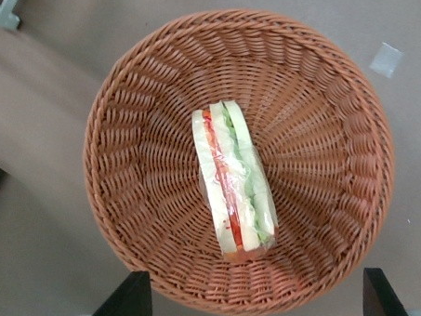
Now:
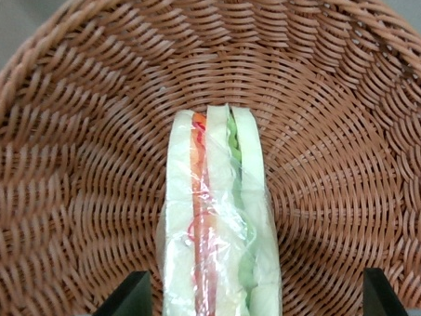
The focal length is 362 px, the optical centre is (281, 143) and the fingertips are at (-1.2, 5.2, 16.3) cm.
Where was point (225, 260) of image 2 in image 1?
[237, 186]
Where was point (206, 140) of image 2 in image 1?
[213, 126]
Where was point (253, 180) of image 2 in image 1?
[244, 143]
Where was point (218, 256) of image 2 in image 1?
[233, 185]
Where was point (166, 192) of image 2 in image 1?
[199, 160]
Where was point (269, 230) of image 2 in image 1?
[257, 167]
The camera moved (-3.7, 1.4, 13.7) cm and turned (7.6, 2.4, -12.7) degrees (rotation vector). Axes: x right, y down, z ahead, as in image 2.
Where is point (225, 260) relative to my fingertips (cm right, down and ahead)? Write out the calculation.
In image 1: (237, 186)
Lens distortion: small
Corrected for the turn = (237, 186) rotated by (-7.6, -2.4, 12.7) degrees = (206, 223)
Shift in y = 223 - 260 = -37 px
Pixels from centre = 223 - 143 = 80 px
Depth = (focal length * move down - pixels from centre * move ahead) / shift = (362 * 1.4 - 80 * 13.7) / (-37) = (506.8 - 1096) / (-37) = -589.2 / (-37) = 15.9 cm
Right of the camera = (x - centre x) * depth / focal length = (225 - 281) * 15.9 / 362 = -2.5 cm
Down from the camera = (y - centre y) * depth / focal length = (260 - 143) * 15.9 / 362 = 5.1 cm
Offset = (right, down, depth) - fingertips = (-2.5, 5.1, 15.9) - (-1.2, 5.2, 16.3) = (-1.3, -0.1, -0.4) cm
Would the fingertips close on that exact spot? yes
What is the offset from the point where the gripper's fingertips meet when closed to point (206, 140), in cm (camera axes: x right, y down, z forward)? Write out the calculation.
In image 1: (213, 126)
Lens distortion: small
Corrected for the turn = (213, 126) rotated by (-7.6, -2.4, 12.7) degrees = (197, 157)
Shift in y = 157 - 140 = 17 px
Pixels from centre = 157 - 143 = 14 px
Depth = (focal length * move down - pixels from centre * move ahead) / shift = (362 * 1.4 - 14 * 13.7) / 17 = (506.8 - 191.8) / 17 = 315 / 17 = 18.5 cm
Right of the camera = (x - centre x) * depth / focal length = (206 - 281) * 18.5 / 362 = -3.8 cm
Down from the camera = (y - centre y) * depth / focal length = (140 - 143) * 18.5 / 362 = -0.2 cm
Offset = (right, down, depth) - fingertips = (-3.8, -0.2, 18.5) - (-1.2, 5.2, 16.3) = (-2.6, -5.4, 2.2) cm
Would the fingertips close on that exact spot? no
